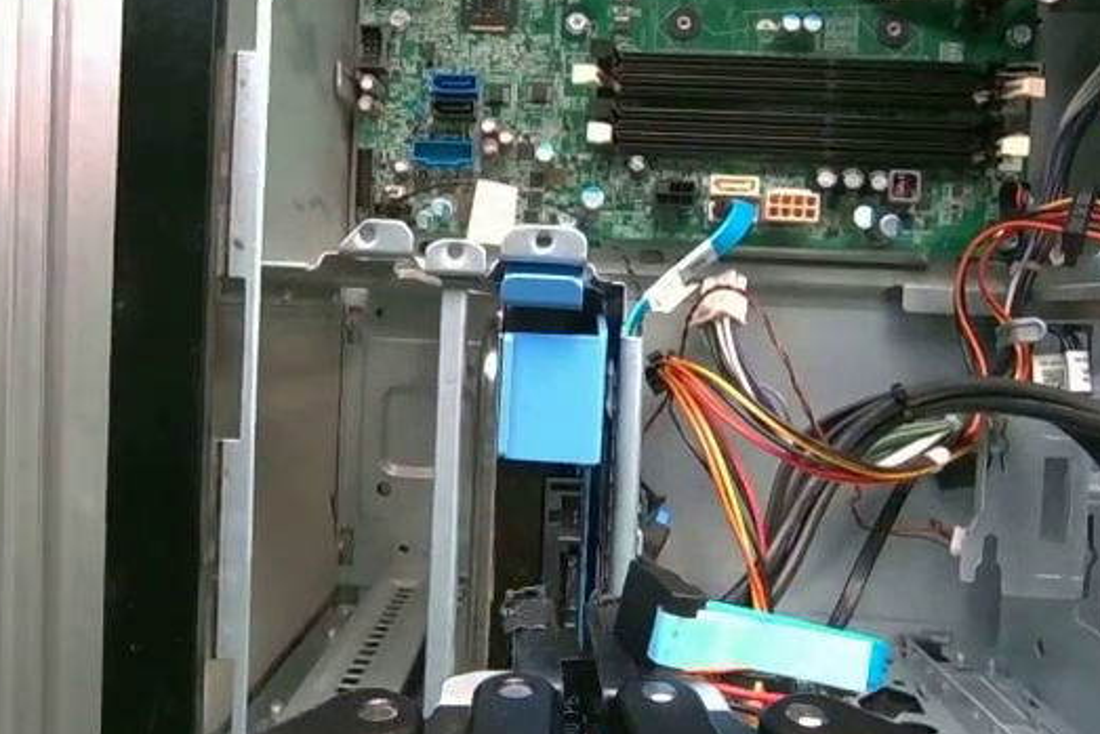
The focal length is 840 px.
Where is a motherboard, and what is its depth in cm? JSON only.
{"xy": [625, 26], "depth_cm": 30.3}
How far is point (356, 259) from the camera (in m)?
0.183
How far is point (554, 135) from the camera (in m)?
0.307
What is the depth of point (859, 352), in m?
0.315
